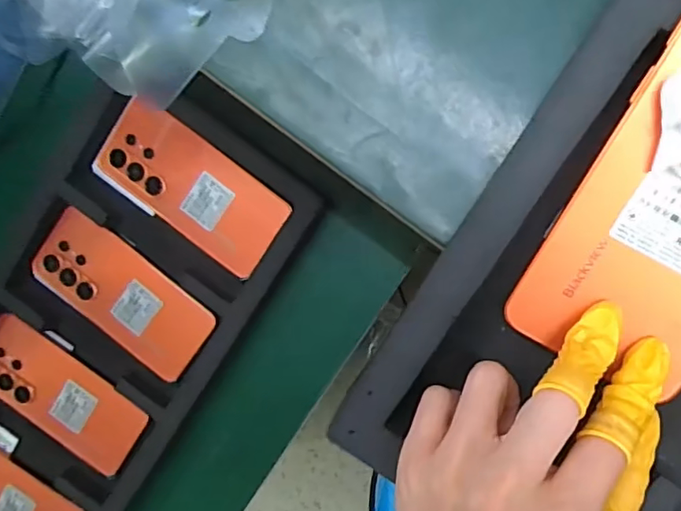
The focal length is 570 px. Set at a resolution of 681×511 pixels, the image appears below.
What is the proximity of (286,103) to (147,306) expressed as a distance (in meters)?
0.313

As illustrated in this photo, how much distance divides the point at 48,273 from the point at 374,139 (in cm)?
38.7

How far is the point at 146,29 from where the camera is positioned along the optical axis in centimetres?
27.0

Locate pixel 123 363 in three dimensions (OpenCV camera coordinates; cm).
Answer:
(-19.3, 10.0, 52.2)

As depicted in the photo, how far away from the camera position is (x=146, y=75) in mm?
278

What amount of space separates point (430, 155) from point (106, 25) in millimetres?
149

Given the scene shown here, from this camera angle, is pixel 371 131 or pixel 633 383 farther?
pixel 371 131

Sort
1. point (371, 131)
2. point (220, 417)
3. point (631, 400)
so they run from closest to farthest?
point (631, 400) → point (371, 131) → point (220, 417)

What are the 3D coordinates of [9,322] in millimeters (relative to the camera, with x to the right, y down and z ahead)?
(-300, 65, 544)

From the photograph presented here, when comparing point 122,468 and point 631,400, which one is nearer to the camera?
point 631,400

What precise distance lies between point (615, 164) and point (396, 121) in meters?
0.090

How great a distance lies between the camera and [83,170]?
0.513m

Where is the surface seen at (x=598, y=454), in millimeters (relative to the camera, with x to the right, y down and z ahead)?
(91, 70, 186)

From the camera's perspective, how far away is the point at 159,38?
27.2 cm

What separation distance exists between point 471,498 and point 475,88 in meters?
0.164

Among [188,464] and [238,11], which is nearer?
[238,11]

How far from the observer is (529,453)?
184 millimetres

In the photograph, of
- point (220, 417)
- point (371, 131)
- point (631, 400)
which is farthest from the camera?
point (220, 417)

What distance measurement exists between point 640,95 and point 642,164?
0.024m

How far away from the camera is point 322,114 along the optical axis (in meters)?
0.257

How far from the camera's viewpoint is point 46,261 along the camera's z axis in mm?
519

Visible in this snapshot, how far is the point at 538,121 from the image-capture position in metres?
0.213

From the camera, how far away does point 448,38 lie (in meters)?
0.246
